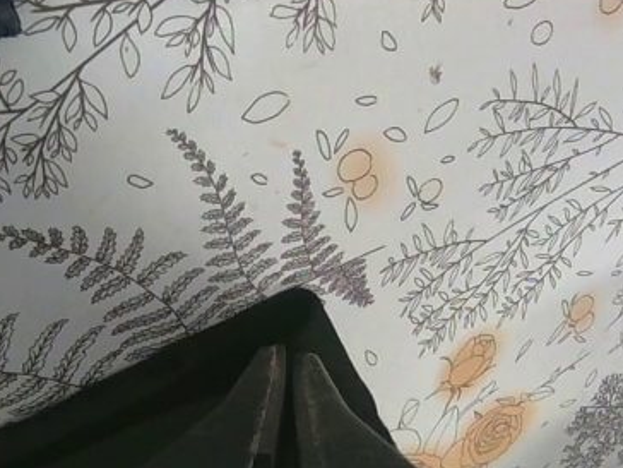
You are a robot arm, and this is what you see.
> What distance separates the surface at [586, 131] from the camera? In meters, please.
I'd estimate 0.185 meters.
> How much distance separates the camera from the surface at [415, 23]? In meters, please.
0.147 meters or so.
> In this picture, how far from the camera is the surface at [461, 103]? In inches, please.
Its depth is about 6.4 inches.
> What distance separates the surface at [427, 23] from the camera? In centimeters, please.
Roughly 14.8 centimeters from the viewpoint.
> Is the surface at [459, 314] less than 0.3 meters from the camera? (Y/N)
Y
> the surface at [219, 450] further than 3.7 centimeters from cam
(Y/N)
Y
